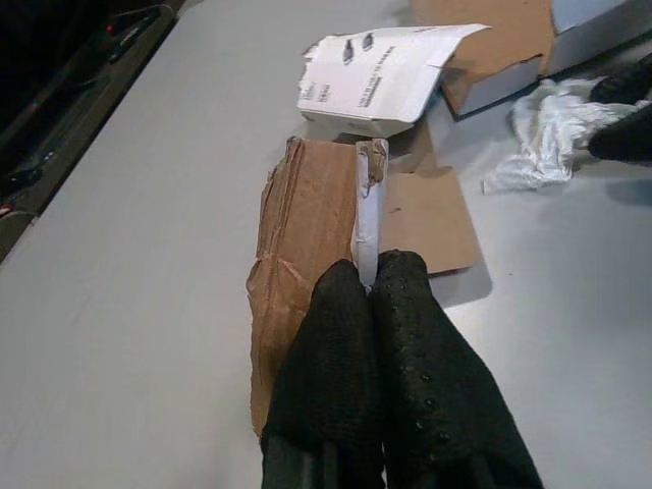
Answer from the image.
Between the spot at pixel (541, 228) and the spot at pixel (37, 153), the one more in the foreground is the spot at pixel (541, 228).
Between the spot at pixel (543, 238) and the spot at pixel (140, 377), the one more in the foreground is the spot at pixel (543, 238).
Between the spot at pixel (626, 334) and the spot at pixel (416, 318), the one more in the foreground is the spot at pixel (416, 318).
The spot at pixel (280, 233) and the spot at pixel (543, 238) sit about 0.13 meters from each other.
